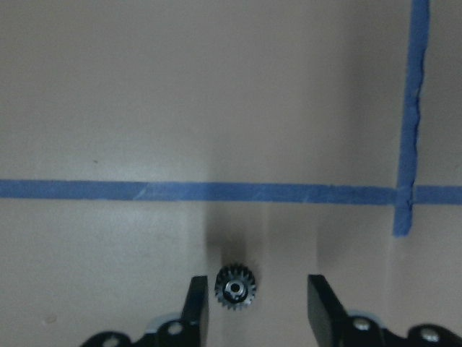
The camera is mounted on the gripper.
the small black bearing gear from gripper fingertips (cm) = 2
